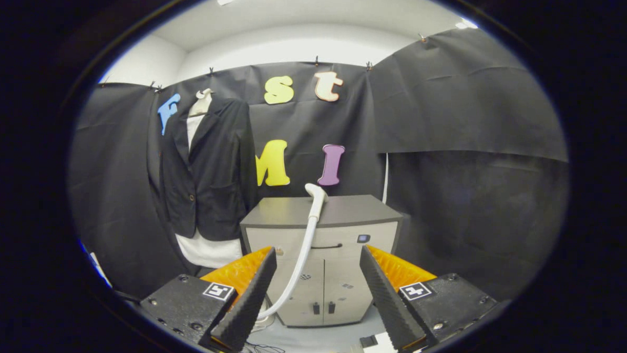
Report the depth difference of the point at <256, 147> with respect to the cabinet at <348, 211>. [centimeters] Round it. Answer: Approx. 39 cm
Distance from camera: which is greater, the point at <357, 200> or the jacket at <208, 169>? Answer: The point at <357, 200>
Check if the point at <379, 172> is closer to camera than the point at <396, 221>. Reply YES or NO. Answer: NO
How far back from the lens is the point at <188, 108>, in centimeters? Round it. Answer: Approx. 53 cm
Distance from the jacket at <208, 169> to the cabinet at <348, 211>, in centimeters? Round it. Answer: Approx. 54 cm
